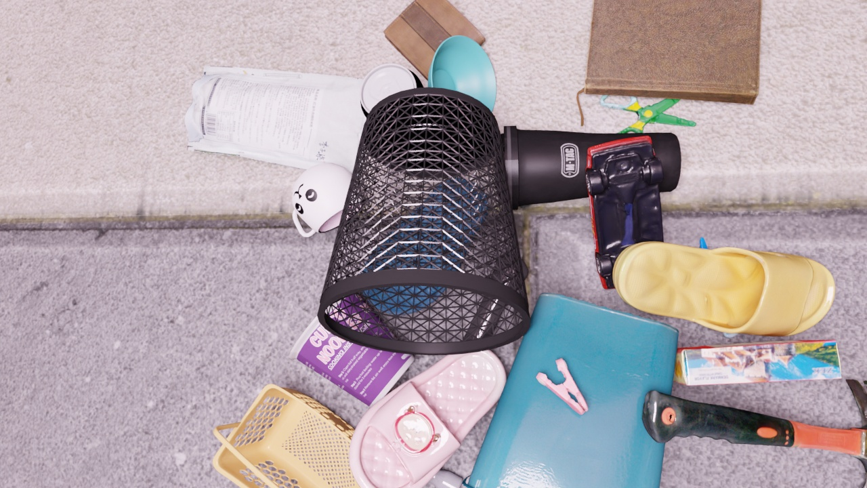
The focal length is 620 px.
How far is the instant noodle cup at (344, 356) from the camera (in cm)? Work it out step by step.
Opposite edges: (307, 326), (395, 384)
Physical size across the line of sight ≈ 13.5 cm
Size in pixels = √((395 − 307)² + (384 − 326)²) = 105 px
Distance = focal length × physical size ÷ size in pixels = 620 × 13.5 ÷ 105 = 79.7 cm
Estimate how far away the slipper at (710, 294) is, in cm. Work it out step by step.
Opposite edges: (612, 277), (834, 296)
Physical size across the line of sight ≈ 25.0 cm
Size in pixels = √((834 − 612)² + (296 − 277)²) = 223 px
Distance = focal length × physical size ÷ size in pixels = 620 × 25.0 ÷ 223 = 69.5 cm
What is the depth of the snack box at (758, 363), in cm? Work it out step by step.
Opposite edges: (675, 366), (839, 358)
Physical size across the line of sight ≈ 18.0 cm
Size in pixels = √((839 − 675)² + (366 − 358)²) = 164 px
Distance = focal length × physical size ÷ size in pixels = 620 × 18.0 ÷ 164 = 68.0 cm
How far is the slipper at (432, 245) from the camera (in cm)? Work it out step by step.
Opposite edges: (480, 189), (375, 308)
Physical size across the line of sight ≈ 20.8 cm
Size in pixels = √((480 − 375)² + (308 − 189)²) = 159 px
Distance = focal length × physical size ÷ size in pixels = 620 × 20.8 ÷ 159 = 81.1 cm
